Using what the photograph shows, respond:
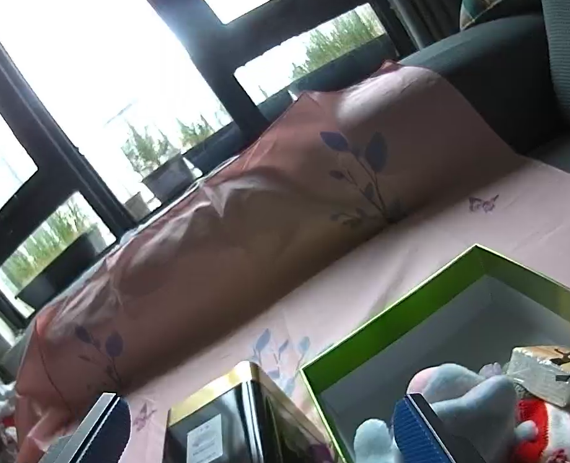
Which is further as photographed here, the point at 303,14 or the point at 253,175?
the point at 303,14

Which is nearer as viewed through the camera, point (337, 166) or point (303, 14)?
point (337, 166)

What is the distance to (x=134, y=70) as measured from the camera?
1.167m

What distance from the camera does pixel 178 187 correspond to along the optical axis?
1348 millimetres

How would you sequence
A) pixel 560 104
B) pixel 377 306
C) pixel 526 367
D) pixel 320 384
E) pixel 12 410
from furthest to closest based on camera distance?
1. pixel 12 410
2. pixel 560 104
3. pixel 377 306
4. pixel 320 384
5. pixel 526 367

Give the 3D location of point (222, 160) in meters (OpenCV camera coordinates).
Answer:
(-0.219, -0.255, 1.330)

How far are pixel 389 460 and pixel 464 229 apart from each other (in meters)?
0.375

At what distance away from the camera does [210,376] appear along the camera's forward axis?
19.75 inches

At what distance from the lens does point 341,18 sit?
1.236m

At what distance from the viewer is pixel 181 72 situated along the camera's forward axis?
1.207 meters

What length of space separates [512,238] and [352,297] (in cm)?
21.7

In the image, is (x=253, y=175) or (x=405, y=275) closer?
(x=405, y=275)

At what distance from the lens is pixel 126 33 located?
3.643 feet

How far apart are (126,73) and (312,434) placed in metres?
1.277

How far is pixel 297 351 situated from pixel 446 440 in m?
0.375

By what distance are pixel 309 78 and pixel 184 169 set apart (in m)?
0.550

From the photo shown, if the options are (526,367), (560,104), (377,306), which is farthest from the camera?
(560,104)

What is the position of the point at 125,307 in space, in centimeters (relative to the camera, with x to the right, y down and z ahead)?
(-28.4, 13.0, 62.9)

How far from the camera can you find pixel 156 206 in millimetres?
1368

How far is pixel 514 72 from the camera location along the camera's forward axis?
0.570 metres

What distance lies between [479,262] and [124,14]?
4.287ft

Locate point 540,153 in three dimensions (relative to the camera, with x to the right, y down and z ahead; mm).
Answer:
(427, -148, 532)

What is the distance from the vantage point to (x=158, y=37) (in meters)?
1.139
